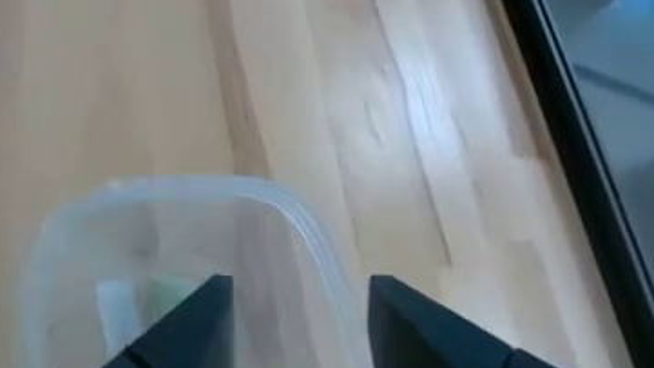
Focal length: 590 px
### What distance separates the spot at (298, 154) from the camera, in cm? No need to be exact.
25 cm

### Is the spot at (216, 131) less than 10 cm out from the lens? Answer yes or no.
No

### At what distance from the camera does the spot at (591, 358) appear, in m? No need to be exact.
0.31 m

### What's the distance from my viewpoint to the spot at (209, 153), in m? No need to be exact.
0.22 m

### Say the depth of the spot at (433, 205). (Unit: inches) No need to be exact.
11 in

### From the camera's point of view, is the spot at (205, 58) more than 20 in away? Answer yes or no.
No

